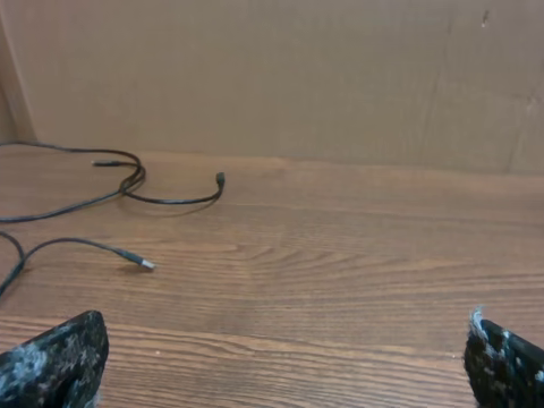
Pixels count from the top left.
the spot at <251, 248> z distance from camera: 40.7 centimeters
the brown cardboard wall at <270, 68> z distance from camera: 56.4 centimeters
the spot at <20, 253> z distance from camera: 39.7 centimeters
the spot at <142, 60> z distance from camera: 58.5 centimeters
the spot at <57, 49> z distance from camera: 59.6 centimeters
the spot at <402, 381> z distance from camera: 26.5 centimeters
